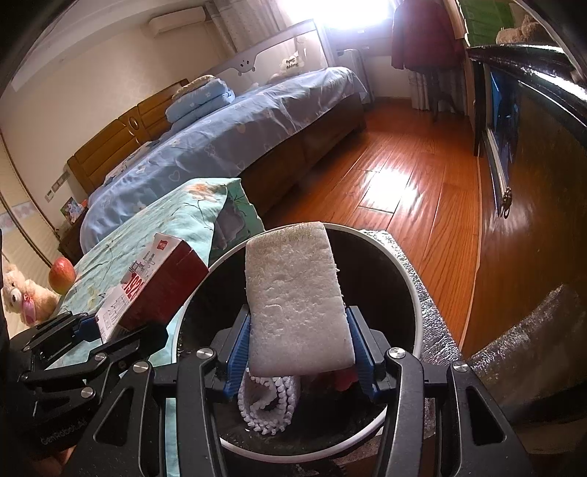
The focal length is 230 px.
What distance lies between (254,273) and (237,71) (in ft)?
8.015

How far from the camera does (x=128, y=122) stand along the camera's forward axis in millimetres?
1664

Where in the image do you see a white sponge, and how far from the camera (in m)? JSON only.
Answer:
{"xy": [295, 297], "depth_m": 0.104}

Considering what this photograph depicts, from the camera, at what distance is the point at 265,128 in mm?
802

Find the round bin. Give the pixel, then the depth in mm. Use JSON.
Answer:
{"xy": [379, 287], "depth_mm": 187}

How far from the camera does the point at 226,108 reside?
75.6 cm

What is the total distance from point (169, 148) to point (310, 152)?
2.316 feet

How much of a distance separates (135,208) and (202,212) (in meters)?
0.380

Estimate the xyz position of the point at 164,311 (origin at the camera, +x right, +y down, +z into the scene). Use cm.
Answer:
(-8.1, 3.6, 11.7)

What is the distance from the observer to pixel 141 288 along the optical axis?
0.105 meters

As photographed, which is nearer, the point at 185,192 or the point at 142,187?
the point at 185,192

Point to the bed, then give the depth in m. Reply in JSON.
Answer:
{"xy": [228, 143], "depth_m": 0.702}

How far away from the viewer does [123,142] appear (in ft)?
5.552

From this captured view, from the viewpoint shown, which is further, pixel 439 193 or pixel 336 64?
pixel 336 64

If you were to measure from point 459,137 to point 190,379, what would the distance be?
5.679 feet

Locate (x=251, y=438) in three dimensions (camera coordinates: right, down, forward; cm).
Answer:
(-3.3, 13.2, 11.7)

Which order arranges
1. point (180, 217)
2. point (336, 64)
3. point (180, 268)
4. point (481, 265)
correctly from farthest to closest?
point (336, 64) > point (481, 265) > point (180, 217) > point (180, 268)

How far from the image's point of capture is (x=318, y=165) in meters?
1.243

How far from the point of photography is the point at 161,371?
66 mm

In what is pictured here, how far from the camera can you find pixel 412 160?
1044mm
